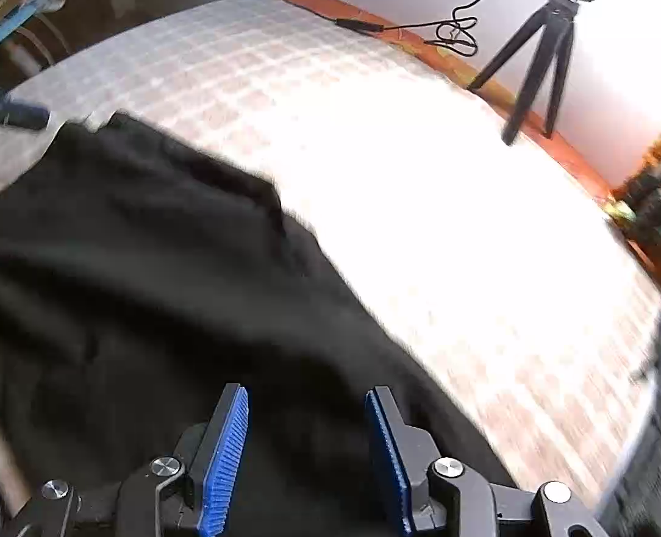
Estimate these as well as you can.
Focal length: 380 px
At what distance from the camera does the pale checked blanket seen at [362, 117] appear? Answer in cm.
~37.5 cm.

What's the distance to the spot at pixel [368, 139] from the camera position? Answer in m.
~0.355 m.

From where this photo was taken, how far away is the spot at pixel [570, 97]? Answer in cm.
~33.6 cm.

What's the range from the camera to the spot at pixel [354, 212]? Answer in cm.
~30.1 cm.

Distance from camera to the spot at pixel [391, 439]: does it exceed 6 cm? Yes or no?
Yes.

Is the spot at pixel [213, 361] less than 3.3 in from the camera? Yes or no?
No.

